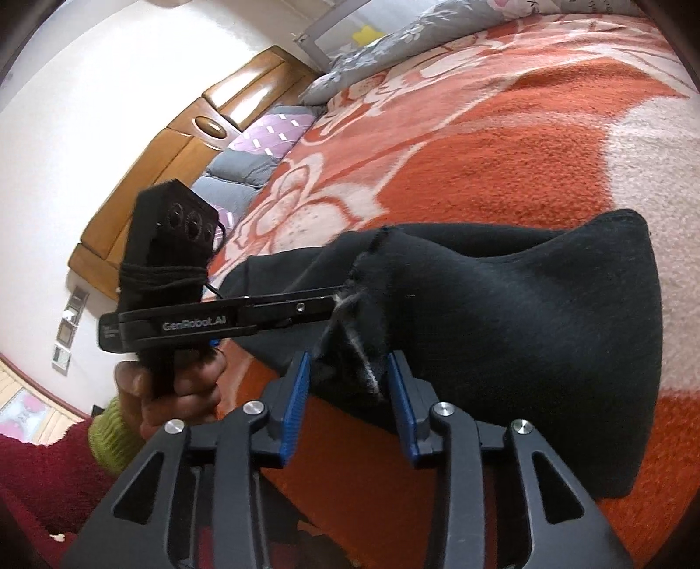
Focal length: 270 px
[request] Is the wooden headboard located at (184, 145) set back farther from the camera than the pants located at (525, 342)?
[reply] Yep
[request] Which is farther away in this picture, point (302, 487) or point (414, 459)? Tell me briefly.
[reply] That's point (302, 487).
[request] I'm checking: point (420, 187) further than 20 centimeters from the camera?
[reply] Yep
[request] Which one is closer up, point (548, 214) or point (464, 196)? Tell me briefly.
[reply] Point (548, 214).
[request] Find the distance between point (204, 195) and the camera. A rough figure will do. Tell me briefly.
[reply] Maybe 91 centimeters.
[request] Compute the depth of point (222, 142) in camera coordinates. A rough figure will do. Tell me briefly.
[reply] I'd say 105 centimeters.
